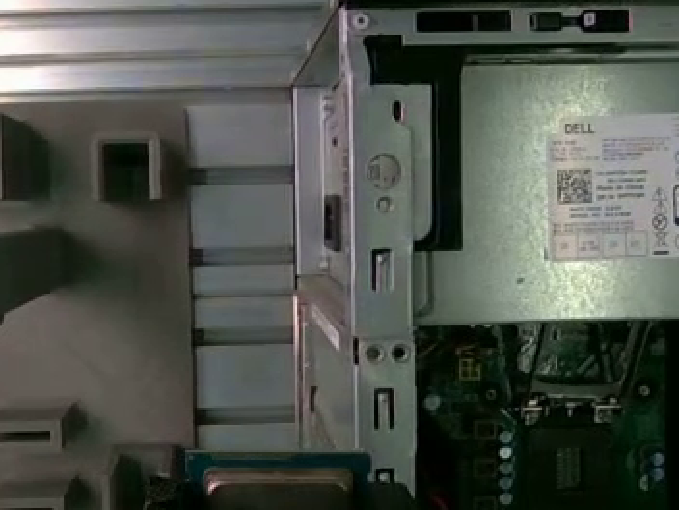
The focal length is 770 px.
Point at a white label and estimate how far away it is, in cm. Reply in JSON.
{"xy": [666, 186], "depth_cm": 22.3}
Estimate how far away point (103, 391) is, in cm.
37.6
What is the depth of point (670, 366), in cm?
36.6
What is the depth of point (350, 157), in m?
0.208
